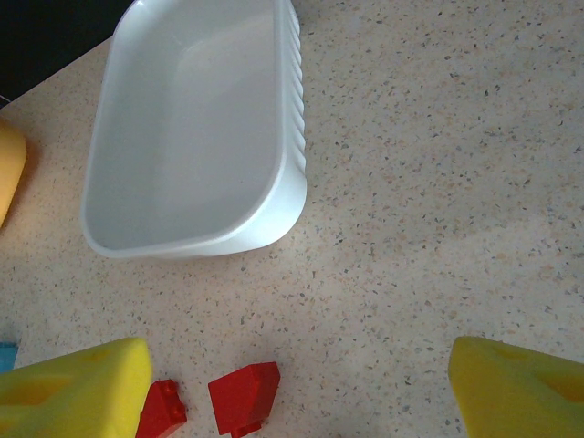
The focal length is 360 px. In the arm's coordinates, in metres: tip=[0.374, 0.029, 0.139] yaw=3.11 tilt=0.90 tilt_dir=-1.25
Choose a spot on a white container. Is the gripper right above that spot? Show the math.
White container: pixel (195, 166)
Where the gripper would land: (389, 357)
Offset right in the picture ≈ -0.146 m
Offset up in the picture ≈ 0.155 m
Picture right, in the arm's axes = (cos(yaw), sin(yaw)) = (cos(3.11), sin(3.11)) = (-1.000, 0.032)
Picture up, in the arm's axes = (-sin(yaw), cos(yaw)) = (-0.032, -1.000)
Move = offset right × picture right + offset up × picture up = -0.146 × (-1.000, 0.032) + 0.155 × (-0.032, -1.000) = (0.141, -0.160) m
Target = tip + move = (0.374, 0.029) + (0.141, -0.160) = (0.515, -0.131) m
Length of the move = √(0.141² + (-0.160)²) = 0.213 m
Lined up (within 0.02 m)? 0.213 ≥ 0.02, so no
